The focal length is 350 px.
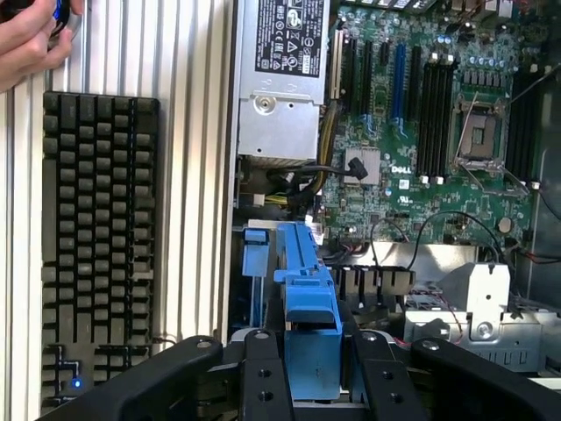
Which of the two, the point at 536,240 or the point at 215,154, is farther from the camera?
the point at 536,240

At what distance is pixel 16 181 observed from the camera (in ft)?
1.329

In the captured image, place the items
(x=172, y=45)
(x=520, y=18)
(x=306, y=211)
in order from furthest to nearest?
1. (x=520, y=18)
2. (x=172, y=45)
3. (x=306, y=211)

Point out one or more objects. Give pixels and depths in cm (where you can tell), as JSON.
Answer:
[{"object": "keyboard", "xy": [96, 245], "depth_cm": 38.8}, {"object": "disk", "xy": [308, 289]}]

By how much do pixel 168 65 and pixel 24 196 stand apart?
0.234 metres

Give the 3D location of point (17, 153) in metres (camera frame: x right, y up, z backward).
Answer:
(-0.310, 0.071, -0.403)

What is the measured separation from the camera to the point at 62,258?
38.6 cm

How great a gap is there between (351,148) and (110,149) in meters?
0.281

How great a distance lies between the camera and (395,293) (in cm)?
37.0

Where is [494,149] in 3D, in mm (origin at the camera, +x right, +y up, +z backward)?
(283, 85, -451)

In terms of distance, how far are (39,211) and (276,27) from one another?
350 millimetres

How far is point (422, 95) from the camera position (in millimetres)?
433

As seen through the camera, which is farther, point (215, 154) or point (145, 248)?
point (215, 154)

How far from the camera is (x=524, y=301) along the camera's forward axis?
0.397m

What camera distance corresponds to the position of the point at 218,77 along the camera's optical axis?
1.388 ft

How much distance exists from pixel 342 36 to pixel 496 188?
0.284 m

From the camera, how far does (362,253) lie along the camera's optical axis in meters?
0.446

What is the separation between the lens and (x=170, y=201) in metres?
0.428
